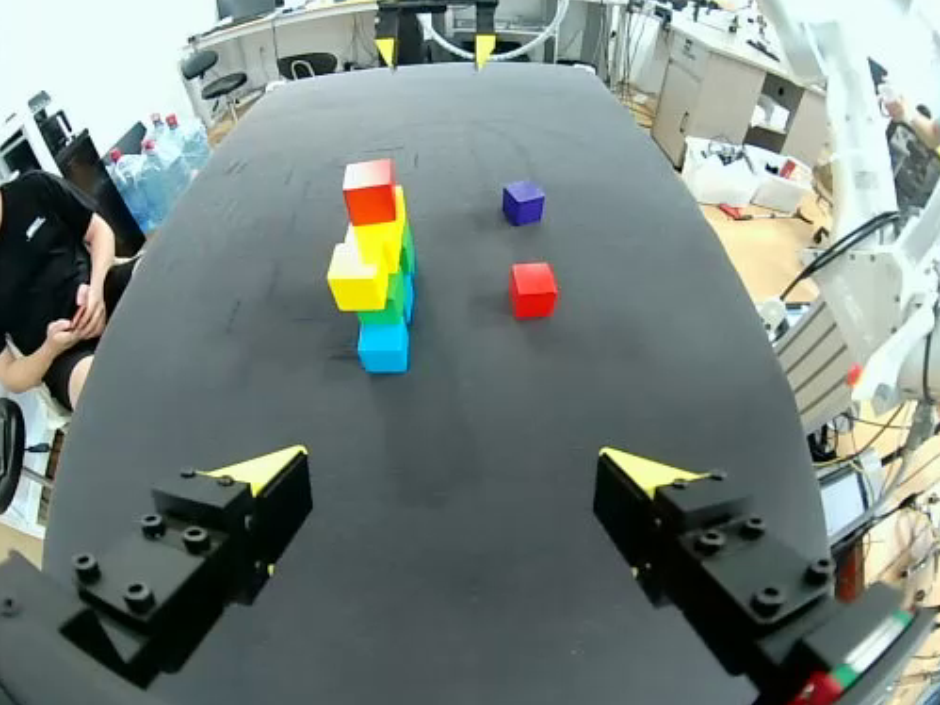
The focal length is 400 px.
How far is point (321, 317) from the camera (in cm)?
32.0
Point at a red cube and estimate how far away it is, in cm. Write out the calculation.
Position in the image: (532, 281)
Edges: (534, 262), (534, 317)
Apparent size = 317 - 262 = 55 px
Real size ≈ 4.3 cm
Distance = focal length × real size / apparent size = 400 × 4.3 / 55 = 31.3 cm
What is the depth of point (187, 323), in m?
0.32
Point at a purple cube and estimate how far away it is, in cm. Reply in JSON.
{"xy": [522, 196], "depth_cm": 36.0}
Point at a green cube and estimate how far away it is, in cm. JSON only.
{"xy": [392, 310], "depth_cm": 26.3}
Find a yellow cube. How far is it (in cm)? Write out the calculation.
Position in the image: (355, 281)
Edges: (357, 249), (357, 310)
Apparent size = 310 - 249 = 61 px
Real size ≈ 3.7 cm
Distance = focal length × real size / apparent size = 400 × 3.7 / 61 = 24.3 cm
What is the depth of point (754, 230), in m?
1.53
